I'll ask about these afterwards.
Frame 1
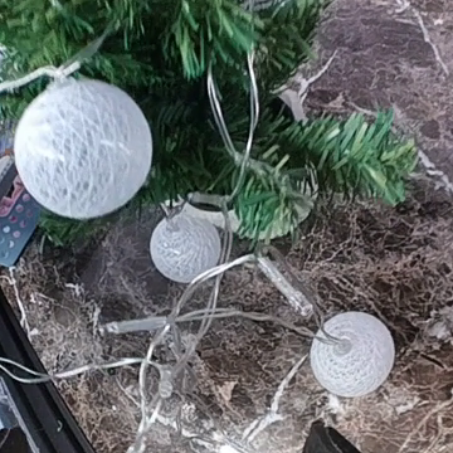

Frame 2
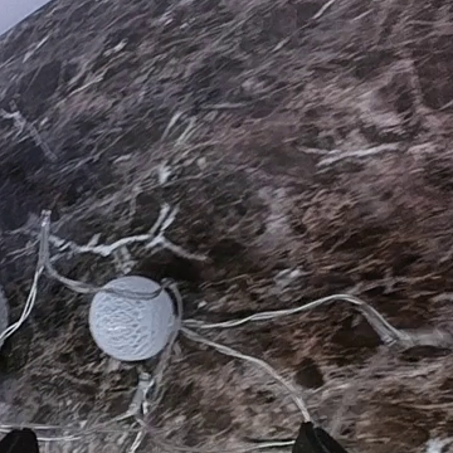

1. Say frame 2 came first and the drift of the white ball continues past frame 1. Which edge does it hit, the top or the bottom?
The top.
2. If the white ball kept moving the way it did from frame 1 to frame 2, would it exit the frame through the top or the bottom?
The bottom.
